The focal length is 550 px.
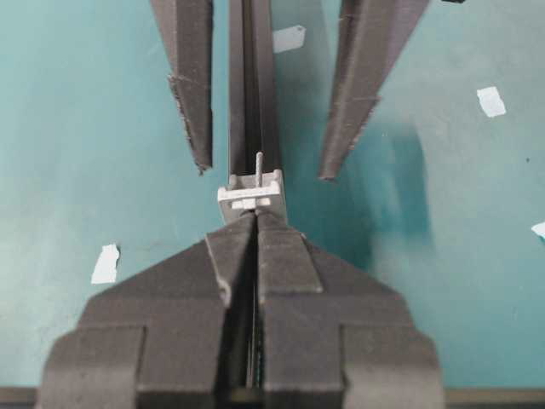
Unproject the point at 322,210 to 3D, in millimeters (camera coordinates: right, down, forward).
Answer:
(23, -1, 236)

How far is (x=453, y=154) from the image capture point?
244mm

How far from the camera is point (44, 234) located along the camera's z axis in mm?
245

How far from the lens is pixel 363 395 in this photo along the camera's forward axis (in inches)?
2.65

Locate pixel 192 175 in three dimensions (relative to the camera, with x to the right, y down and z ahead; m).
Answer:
(-0.035, -0.017, 0.254)

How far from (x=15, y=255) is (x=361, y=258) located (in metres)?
0.149

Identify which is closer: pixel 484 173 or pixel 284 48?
pixel 484 173

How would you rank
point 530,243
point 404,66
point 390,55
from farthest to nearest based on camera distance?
point 404,66 → point 530,243 → point 390,55

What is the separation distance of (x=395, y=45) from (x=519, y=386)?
122 millimetres

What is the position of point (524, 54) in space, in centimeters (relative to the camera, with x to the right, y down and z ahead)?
(12.7, -7.9, 27.4)

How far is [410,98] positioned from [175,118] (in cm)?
11.5

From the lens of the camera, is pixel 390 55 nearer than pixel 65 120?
Yes

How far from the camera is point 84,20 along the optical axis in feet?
1.092

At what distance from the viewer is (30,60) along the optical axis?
0.317m

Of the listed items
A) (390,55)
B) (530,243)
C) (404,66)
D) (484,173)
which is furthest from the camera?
(404,66)

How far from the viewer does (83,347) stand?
0.235 ft

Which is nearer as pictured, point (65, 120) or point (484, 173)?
point (484, 173)

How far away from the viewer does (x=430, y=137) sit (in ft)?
0.824

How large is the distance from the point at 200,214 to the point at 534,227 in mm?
137

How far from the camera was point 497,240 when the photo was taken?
0.218 metres

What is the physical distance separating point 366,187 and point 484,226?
5.1cm

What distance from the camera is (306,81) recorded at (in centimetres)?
28.1

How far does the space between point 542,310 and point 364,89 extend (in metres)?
0.114
